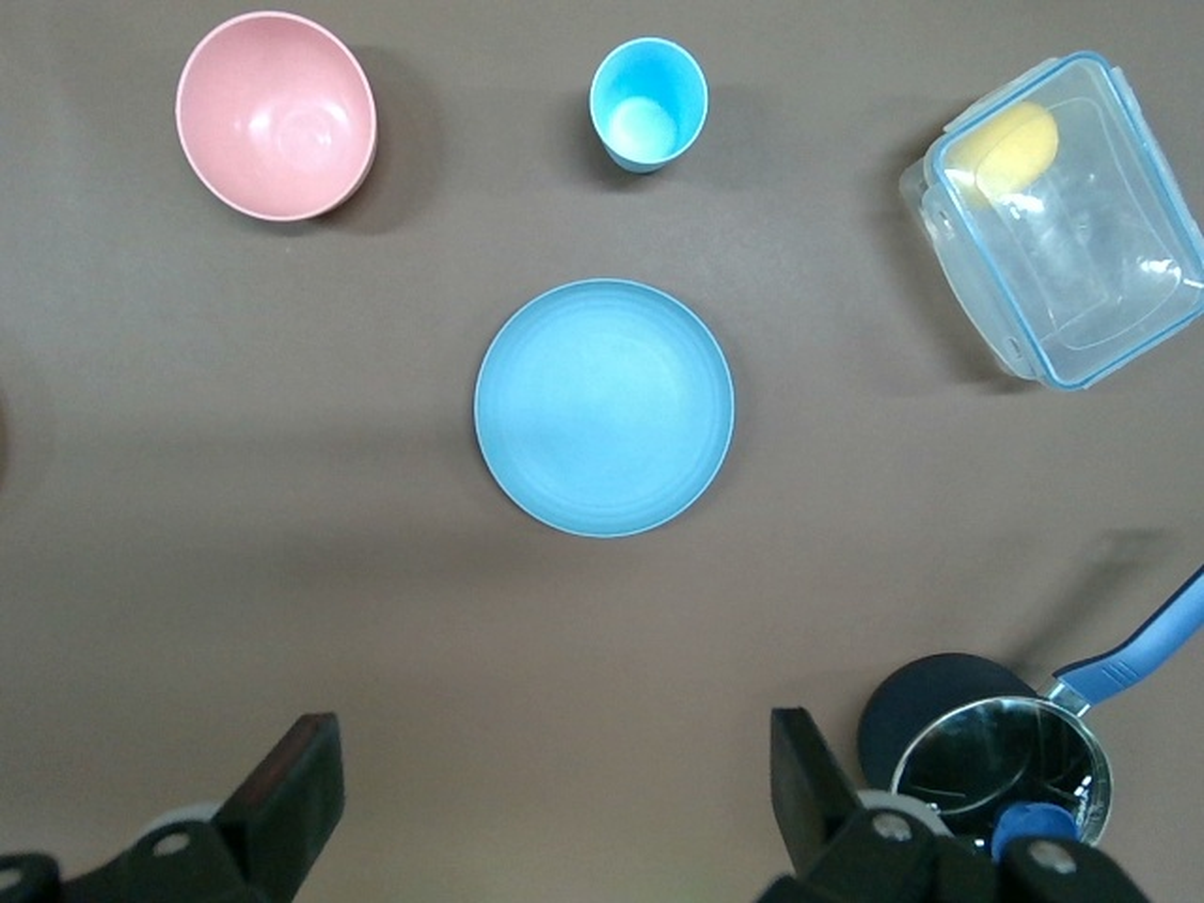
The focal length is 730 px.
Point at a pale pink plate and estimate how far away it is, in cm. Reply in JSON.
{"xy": [273, 102], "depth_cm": 53.2}
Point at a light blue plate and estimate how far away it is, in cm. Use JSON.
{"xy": [604, 384], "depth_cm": 58.0}
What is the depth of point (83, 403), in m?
0.579
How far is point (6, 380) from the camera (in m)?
0.575
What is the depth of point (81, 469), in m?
0.588
